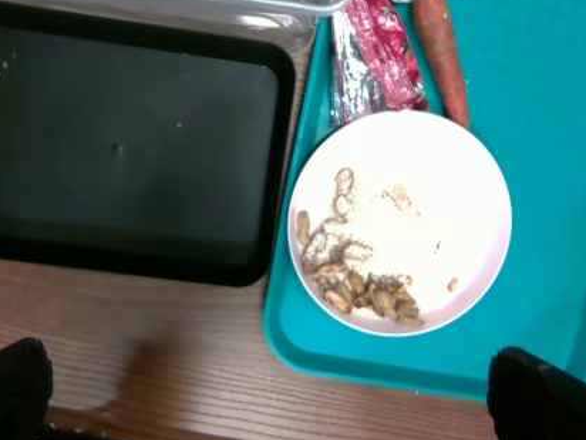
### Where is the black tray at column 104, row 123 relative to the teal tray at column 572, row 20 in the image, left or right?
left

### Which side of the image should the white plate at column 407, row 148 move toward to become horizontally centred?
left

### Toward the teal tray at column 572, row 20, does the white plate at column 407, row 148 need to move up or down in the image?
up

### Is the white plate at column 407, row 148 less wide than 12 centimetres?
no

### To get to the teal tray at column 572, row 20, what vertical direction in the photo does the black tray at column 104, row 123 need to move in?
up

